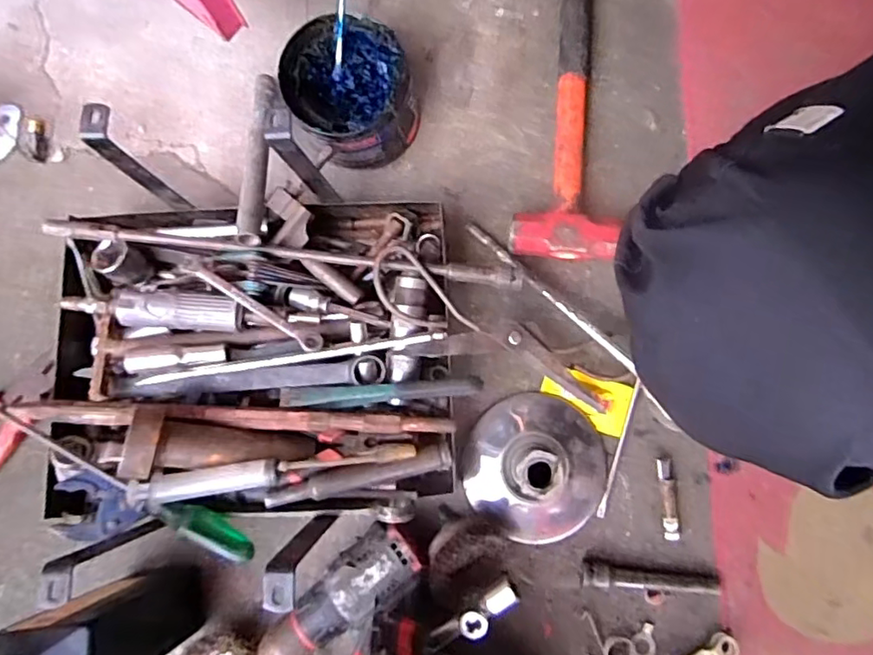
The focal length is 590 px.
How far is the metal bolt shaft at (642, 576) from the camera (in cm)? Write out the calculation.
Endpoints: (580, 570), (720, 590)
Actual size ≈ 12.7 cm
Apparent size = √((720 − 580)² + (590 − 570)²) = 141 px
Distance = focal length × actual size / apparent size = 590 × 12.7 / 141 = 53.1 cm
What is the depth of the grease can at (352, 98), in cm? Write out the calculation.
Endpoints: (347, 14), (347, 169)
Actual size ≈ 15.5 cm
Apparent size = 169 − 14 = 155 px
Distance = focal length × actual size / apparent size = 590 × 15.5 / 155 = 59.0 cm
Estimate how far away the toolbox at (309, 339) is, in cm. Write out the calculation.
Endpoints: (59, 342), (508, 342)
Actual size ≈ 39.9 cm
Apparent size = 508 − 59 = 449 px
Distance = focal length × actual size / apparent size = 590 × 39.9 / 449 = 52.4 cm
